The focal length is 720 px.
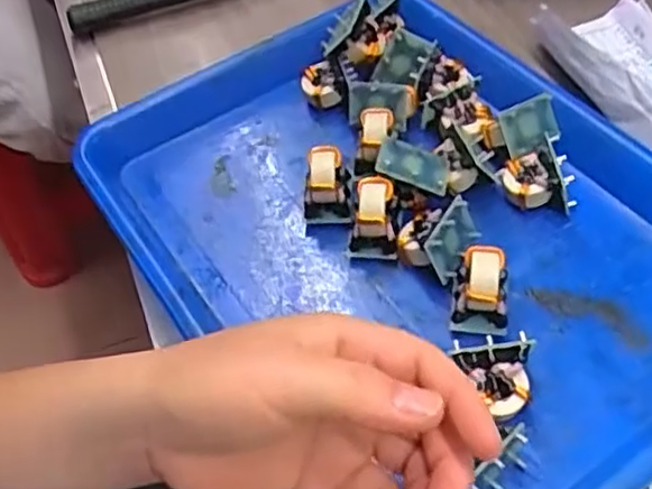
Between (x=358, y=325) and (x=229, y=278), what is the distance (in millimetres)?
137

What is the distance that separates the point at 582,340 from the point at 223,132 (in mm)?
246

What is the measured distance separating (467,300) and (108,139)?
0.234 metres

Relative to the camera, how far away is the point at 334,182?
0.385 metres

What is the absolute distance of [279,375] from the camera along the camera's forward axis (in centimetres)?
23.2

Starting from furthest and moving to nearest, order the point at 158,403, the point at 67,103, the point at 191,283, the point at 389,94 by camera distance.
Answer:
the point at 67,103 → the point at 389,94 → the point at 191,283 → the point at 158,403

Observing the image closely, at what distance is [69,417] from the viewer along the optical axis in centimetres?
26.2

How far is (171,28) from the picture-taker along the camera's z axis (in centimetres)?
54.3

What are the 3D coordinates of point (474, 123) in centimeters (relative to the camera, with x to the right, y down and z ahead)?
(8.5, -6.9, 41.5)

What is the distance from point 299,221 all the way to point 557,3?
11.47 inches

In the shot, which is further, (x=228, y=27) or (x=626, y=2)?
(x=228, y=27)

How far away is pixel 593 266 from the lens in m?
0.369

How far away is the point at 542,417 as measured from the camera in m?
0.321

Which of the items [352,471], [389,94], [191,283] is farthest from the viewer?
[389,94]

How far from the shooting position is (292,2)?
560 mm

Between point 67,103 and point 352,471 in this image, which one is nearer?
point 352,471

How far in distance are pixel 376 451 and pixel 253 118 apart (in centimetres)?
25.3

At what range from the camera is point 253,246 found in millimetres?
396

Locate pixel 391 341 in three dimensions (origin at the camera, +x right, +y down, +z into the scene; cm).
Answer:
(2.3, 3.5, 25.7)

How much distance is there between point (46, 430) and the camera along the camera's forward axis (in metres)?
0.265

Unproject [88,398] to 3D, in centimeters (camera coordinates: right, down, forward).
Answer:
(-8.6, 5.6, 26.2)

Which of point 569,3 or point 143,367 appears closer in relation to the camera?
point 143,367

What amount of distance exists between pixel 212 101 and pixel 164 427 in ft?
0.828
